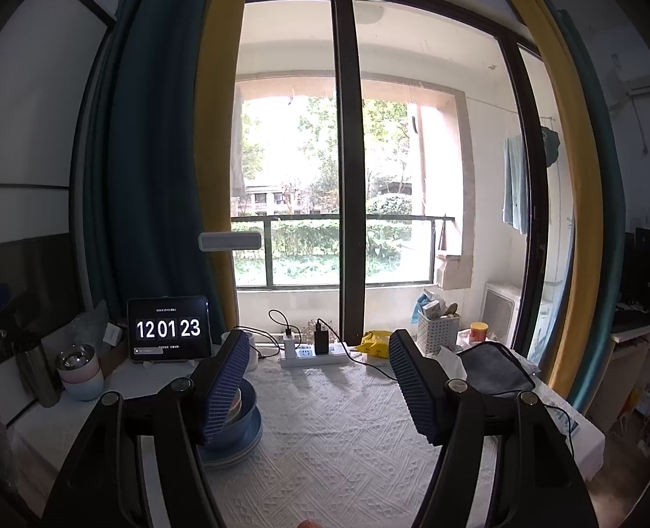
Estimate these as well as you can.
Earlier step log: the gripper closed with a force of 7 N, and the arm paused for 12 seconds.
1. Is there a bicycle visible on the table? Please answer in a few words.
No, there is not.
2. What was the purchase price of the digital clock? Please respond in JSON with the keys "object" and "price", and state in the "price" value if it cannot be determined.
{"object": "digital clock", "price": "cannot be determined from the photo"}
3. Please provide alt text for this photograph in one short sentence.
Two black gripper jaws extend over a table covered with a white cloth in front of large glass panels and curtains.
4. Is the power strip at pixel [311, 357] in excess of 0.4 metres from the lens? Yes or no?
yes
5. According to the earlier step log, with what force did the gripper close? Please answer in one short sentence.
The gripper closed with a force of 7 N.
